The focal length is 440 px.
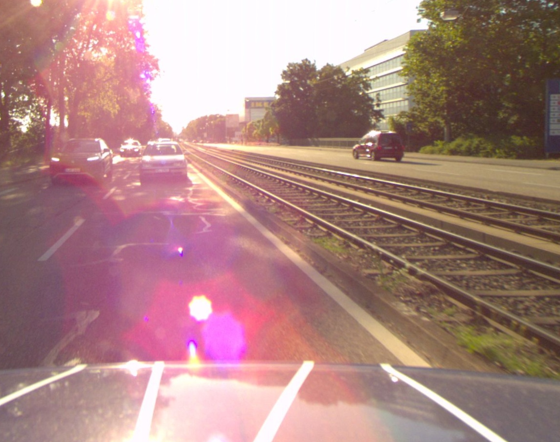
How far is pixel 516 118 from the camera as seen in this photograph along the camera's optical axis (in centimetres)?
3477

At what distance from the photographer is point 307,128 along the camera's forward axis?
252ft

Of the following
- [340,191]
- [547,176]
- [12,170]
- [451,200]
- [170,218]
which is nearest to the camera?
[170,218]

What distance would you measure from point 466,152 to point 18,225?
1313 inches

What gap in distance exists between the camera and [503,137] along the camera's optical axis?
111ft

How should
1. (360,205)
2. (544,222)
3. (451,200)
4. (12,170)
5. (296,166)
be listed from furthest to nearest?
(296,166)
(12,170)
(451,200)
(360,205)
(544,222)

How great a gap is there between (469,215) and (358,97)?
62236 mm

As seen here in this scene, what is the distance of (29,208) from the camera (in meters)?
9.78

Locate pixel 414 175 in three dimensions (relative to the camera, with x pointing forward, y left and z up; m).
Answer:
(20.97, -5.33, 2.08)

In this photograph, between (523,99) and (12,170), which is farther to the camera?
(523,99)

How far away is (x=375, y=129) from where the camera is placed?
225 feet

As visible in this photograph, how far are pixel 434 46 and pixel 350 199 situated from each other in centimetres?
2294

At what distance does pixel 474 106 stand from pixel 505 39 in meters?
10.7

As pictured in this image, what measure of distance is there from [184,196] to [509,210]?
7671 millimetres

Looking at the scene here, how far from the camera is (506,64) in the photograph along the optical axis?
110 feet

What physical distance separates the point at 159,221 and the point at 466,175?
16668mm

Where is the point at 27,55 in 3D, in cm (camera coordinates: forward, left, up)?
(1720, 1145, 736)

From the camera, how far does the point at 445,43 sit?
32.8 m

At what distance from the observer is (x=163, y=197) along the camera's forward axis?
12.3 metres

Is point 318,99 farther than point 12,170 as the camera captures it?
Yes

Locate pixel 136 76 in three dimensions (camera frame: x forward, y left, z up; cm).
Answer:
(3689, 1296, 1291)

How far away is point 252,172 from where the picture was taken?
21256mm
